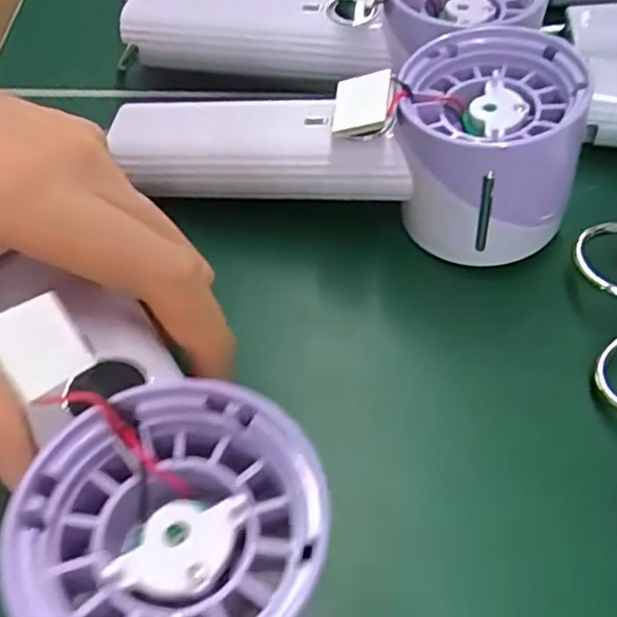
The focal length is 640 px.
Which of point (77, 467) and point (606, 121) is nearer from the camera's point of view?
point (77, 467)

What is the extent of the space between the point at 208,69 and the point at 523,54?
137mm

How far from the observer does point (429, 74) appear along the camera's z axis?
0.234 meters

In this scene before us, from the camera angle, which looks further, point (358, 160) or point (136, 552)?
point (358, 160)

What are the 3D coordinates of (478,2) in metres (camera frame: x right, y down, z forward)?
(0.071, -0.128, 0.270)

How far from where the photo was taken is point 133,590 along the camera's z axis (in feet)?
0.419

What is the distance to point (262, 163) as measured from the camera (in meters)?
0.234

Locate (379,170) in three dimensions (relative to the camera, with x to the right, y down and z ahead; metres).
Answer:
(0.025, -0.049, 0.231)

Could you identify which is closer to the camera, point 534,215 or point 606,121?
point 534,215

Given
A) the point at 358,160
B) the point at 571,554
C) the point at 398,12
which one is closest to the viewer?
the point at 571,554

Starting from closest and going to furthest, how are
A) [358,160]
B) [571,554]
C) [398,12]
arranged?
[571,554]
[358,160]
[398,12]

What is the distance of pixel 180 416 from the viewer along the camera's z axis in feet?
0.489

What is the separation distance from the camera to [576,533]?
0.210 meters

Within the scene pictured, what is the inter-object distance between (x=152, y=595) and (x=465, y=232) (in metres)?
0.160

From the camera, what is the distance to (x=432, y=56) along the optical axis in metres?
0.235

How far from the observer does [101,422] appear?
0.142 m

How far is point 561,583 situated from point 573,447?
0.045 meters

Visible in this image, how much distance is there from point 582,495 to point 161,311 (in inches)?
5.94

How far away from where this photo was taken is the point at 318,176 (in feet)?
0.779

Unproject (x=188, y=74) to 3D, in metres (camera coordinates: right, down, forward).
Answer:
(-0.055, -0.108, 0.296)

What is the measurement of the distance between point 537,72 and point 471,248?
6.7cm

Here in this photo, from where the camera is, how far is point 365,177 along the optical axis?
234 mm

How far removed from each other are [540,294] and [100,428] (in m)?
0.172
